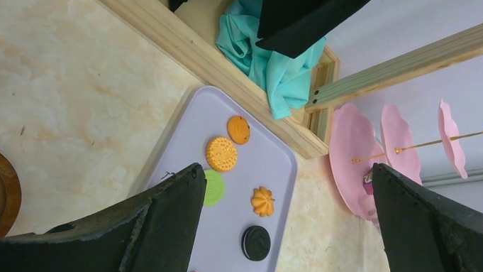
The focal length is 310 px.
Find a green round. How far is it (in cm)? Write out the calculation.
Location: (215, 185)
Edges: (213, 205), (214, 171)
Span in pixels = √((214 − 213)² + (205 − 171)²) = 34 px
Real span ≈ 4.3 cm
Depth = focal length × real span / span in pixels = 310 × 4.3 / 34 = 39.2 cm
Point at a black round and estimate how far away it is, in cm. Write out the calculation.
Location: (257, 237)
Edges: (256, 226), (256, 260)
Span in pixels = 260 − 226 = 34 px
Real span ≈ 4.6 cm
Depth = focal length × real span / span in pixels = 310 × 4.6 / 34 = 41.9 cm
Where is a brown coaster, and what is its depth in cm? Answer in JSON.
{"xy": [1, 194], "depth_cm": 24.2}
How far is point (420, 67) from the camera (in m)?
0.462
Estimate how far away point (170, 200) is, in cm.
10.4
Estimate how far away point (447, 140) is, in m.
0.536
